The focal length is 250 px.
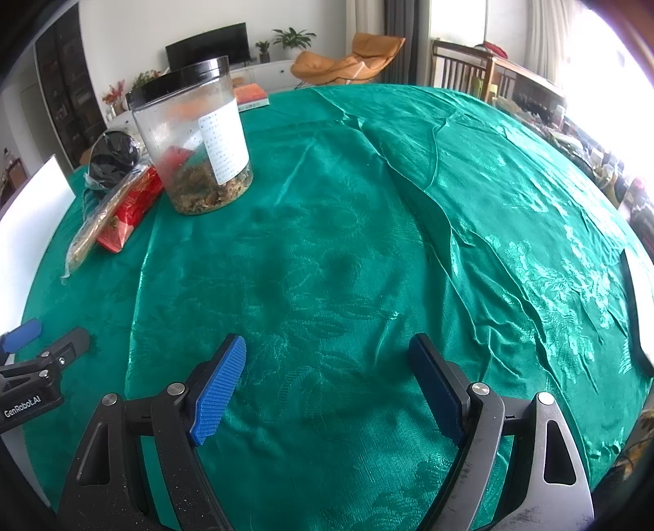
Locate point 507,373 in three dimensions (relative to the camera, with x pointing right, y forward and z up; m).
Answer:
(0.101, 0.103, -0.056)

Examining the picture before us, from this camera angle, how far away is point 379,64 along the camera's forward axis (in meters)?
1.488

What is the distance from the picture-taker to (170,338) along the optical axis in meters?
0.128

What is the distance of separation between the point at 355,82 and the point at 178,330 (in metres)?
2.010

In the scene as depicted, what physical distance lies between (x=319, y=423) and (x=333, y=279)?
81 mm

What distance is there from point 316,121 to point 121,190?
260 mm

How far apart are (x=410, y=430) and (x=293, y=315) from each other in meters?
0.086

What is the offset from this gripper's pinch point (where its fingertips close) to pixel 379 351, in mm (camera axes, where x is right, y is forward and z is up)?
(27, -8, -4)

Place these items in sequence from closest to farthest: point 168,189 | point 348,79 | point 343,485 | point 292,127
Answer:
point 343,485
point 168,189
point 292,127
point 348,79

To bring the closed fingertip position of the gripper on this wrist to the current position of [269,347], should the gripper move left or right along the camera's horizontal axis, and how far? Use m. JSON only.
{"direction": "left", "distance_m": 0.029}

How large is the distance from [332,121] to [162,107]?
0.238 m

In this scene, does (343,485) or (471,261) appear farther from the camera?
(471,261)

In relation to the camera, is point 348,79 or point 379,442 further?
point 348,79

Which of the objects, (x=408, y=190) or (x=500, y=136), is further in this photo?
(x=500, y=136)

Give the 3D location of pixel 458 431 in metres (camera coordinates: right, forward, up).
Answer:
(0.041, 0.057, -0.049)

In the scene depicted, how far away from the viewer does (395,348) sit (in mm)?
121

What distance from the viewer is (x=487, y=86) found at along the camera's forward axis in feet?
4.048

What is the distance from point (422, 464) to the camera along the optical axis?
0.084 m

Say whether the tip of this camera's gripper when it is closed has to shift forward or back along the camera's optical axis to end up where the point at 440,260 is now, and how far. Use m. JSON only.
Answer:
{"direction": "forward", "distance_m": 0.022}

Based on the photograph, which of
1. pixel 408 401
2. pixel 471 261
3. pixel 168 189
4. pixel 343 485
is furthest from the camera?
pixel 168 189

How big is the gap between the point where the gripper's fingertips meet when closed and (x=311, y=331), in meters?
0.009

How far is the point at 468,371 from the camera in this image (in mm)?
108

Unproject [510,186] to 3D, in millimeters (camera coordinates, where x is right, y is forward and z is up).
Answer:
(205, 210, 94)

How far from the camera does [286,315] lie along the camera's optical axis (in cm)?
13.6

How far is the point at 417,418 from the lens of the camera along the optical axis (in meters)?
0.098

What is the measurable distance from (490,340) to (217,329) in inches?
6.09

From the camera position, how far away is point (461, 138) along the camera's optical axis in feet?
0.912
